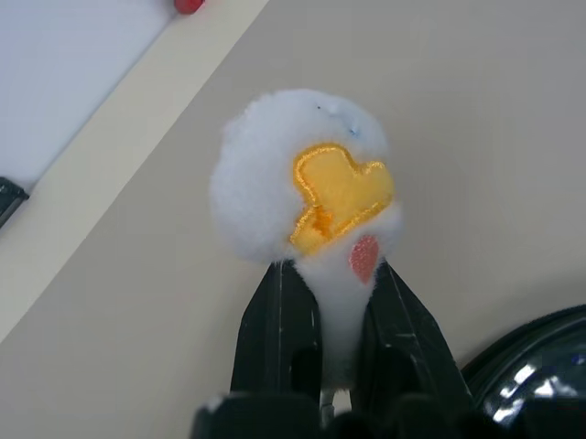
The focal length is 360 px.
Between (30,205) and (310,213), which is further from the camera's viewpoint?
(30,205)

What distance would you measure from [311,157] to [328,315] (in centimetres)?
3.1

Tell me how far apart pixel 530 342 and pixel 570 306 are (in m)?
0.030

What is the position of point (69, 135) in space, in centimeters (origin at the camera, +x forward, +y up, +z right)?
(52.6, 12.4, -32.8)

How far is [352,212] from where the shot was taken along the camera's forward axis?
0.236ft

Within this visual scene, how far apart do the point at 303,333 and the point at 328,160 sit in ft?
0.114

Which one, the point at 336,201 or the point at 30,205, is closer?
the point at 336,201

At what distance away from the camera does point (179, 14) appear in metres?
0.578

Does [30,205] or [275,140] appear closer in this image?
[275,140]

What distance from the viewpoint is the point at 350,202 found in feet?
0.238

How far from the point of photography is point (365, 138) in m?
0.079

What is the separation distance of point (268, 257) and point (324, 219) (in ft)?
0.049

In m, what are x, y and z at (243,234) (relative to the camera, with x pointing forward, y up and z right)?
(0.075, -0.003, -0.010)

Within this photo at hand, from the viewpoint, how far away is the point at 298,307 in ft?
0.212

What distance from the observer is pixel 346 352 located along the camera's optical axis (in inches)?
2.73

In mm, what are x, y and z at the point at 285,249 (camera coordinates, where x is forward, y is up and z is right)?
(74, -6, -2)

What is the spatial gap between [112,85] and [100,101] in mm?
30

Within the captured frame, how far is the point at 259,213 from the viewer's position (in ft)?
0.244

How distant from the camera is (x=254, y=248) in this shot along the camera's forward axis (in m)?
0.077

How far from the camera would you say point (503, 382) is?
0.428 ft
